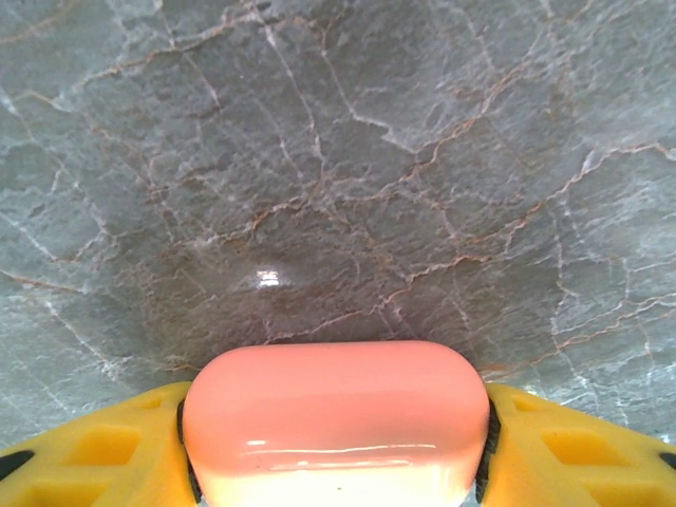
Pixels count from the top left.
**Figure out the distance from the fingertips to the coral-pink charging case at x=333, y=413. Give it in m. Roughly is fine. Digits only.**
0.02

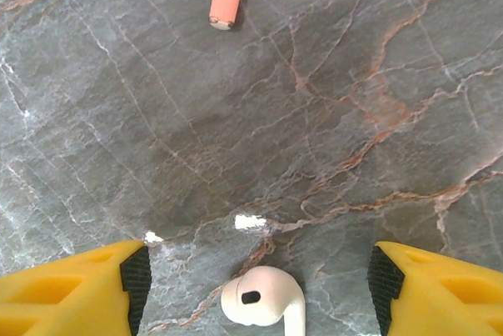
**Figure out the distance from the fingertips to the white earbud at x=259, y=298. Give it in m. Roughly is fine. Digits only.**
0.01

